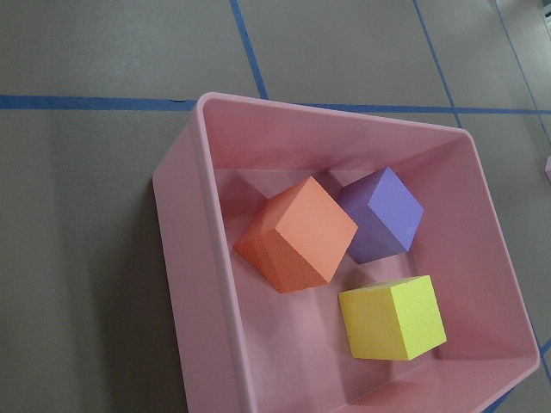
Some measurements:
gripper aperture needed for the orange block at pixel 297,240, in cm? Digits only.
8.4
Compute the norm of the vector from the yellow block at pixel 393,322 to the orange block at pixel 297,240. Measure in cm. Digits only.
11.9
